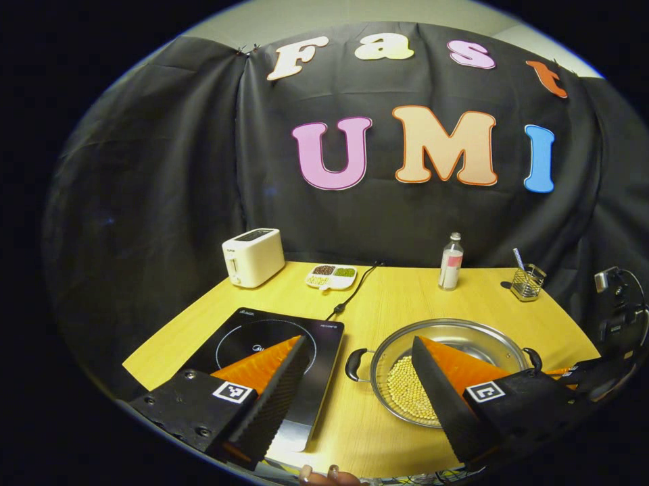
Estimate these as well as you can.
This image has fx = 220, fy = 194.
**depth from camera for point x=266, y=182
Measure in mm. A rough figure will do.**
840 millimetres

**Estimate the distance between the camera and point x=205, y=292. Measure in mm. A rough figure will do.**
696 millimetres

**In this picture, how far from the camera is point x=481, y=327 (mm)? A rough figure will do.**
281 millimetres

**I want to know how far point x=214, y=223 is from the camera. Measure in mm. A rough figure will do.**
769 millimetres

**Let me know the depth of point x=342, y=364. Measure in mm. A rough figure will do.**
341 millimetres

